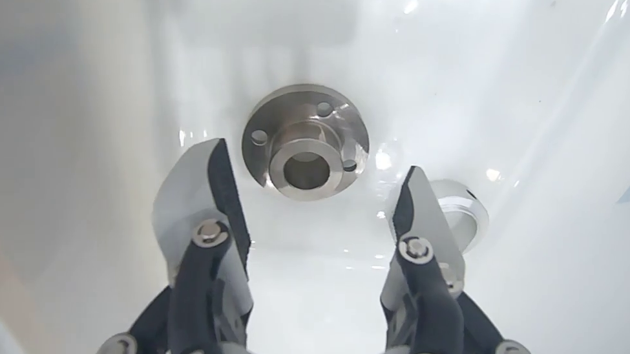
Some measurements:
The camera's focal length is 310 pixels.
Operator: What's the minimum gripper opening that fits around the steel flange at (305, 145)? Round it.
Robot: 5 centimetres.
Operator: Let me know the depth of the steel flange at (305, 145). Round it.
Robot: 12 centimetres.
